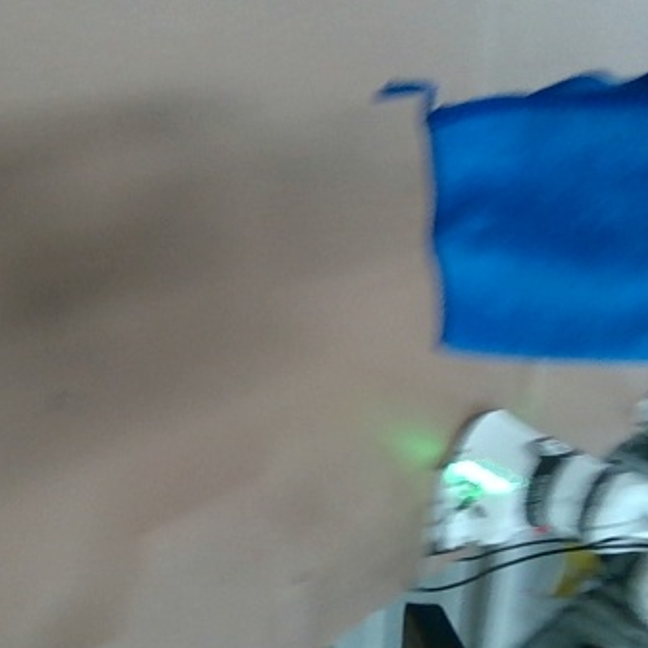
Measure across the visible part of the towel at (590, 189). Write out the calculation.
Real span ≈ 15.1 cm
Edges: (582, 75), (604, 359)
Span in the image = sqrt((604 - 582)^2 + (359 - 75)^2) = 285 px
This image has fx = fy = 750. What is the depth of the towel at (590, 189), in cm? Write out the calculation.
Depth = focal length * real span / span in the image = 750 * 15.1 / 285 = 39.7 cm
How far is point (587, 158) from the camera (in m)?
0.385
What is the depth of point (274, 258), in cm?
74.4
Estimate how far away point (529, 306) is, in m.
0.409
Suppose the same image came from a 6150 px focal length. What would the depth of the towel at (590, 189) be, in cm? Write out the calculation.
Depth = focal length * real span / span in the image = 6150 * 15.1 / 285 = 325.8 cm
